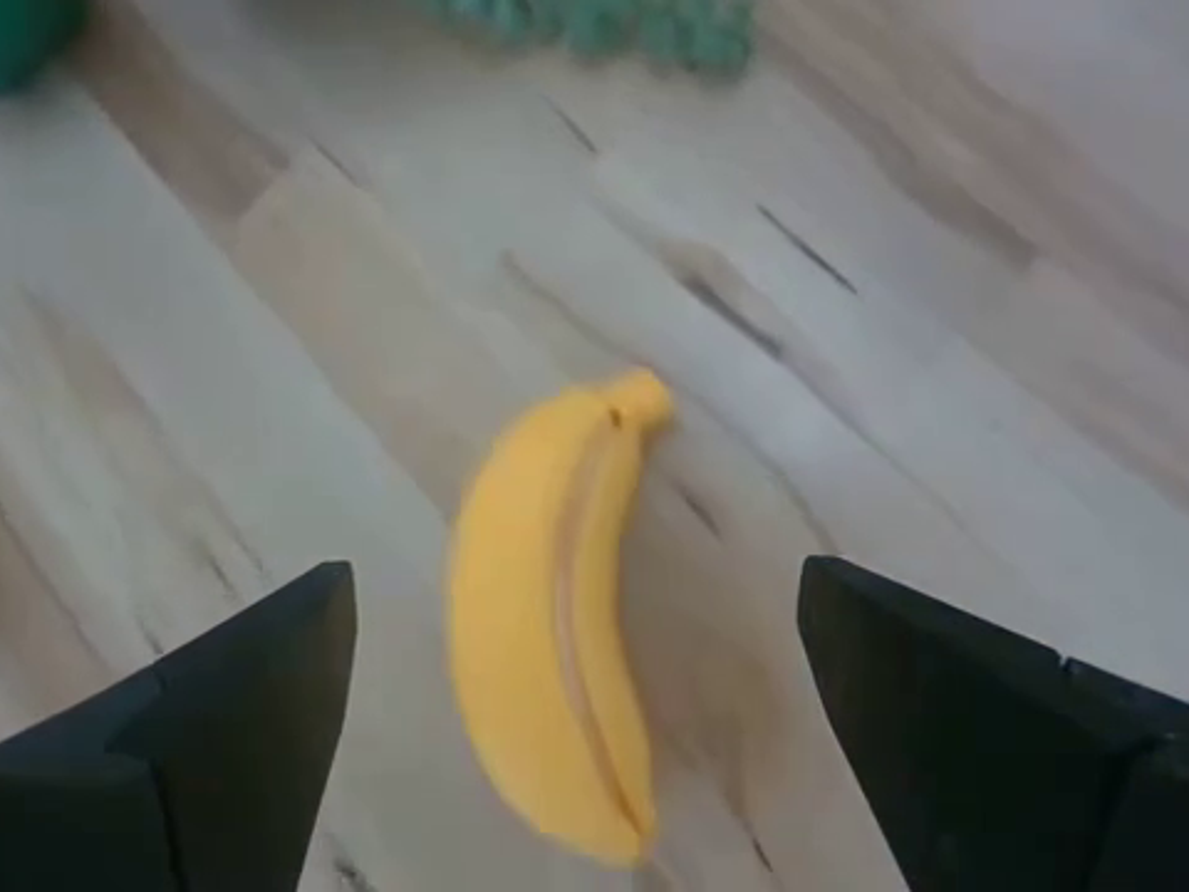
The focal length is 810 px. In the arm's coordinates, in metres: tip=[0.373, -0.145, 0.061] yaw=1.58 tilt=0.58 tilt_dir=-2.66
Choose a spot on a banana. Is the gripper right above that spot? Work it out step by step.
Banana: pixel (541, 680)
Where the gripper would land: (643, 581)
Offset right in the image ≈ -0.016 m
Offset up in the image ≈ -0.018 m
Image right, in the arm's axes = (cos(yaw), sin(yaw)) = (cos(1.58), sin(1.58)) = (-0.009, 1.000)
Image up, in the arm's axes = (-sin(yaw), cos(yaw)) = (-1.000, -0.009)
Move = offset right × image right + offset up × image up = -0.016 × (-0.009, 1.000) + (-0.018) × (-1.000, -0.009) = (0.018, -0.016) m
Target = tip + move = (0.373, -0.145) + (0.018, -0.016) = (0.391, -0.161) m
Distance to move = √(0.018² + (-0.016)²) = 0.024 m
Lined up (within 0.02 m)? 0.024 ≥ 0.02, so no
